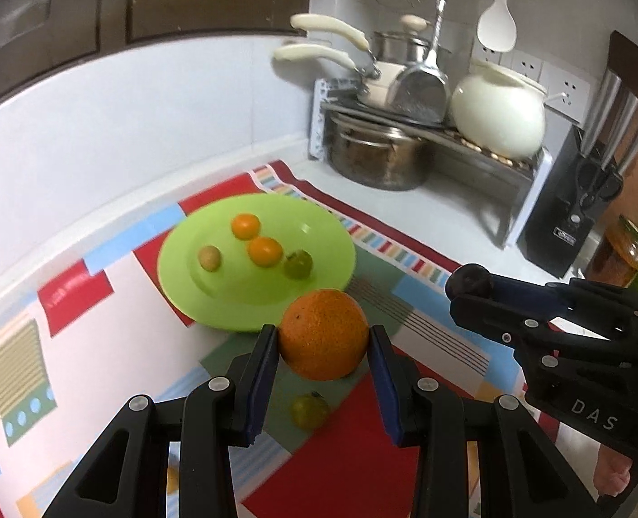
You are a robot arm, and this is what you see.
Let me know the depth of the spot at (404,472).
1: 332 millimeters 2: 152 millimeters 3: 32 millimeters 4: 70 millimeters
2
At what distance from the camera does the spot at (340,402) appear?
1: 393 millimeters 2: 197 millimeters 3: 785 millimeters 4: 1567 millimeters
2
What's the front-to-back distance from the spot at (127,338) to the spot at (415,48), relative to the camera?
1: 475 millimeters 2: 110 millimeters 3: 292 millimeters 4: 179 millimeters
2
How far does the spot at (474,356) lie from the point of view of this shot?
1: 229 millimeters 2: 472 millimeters
1
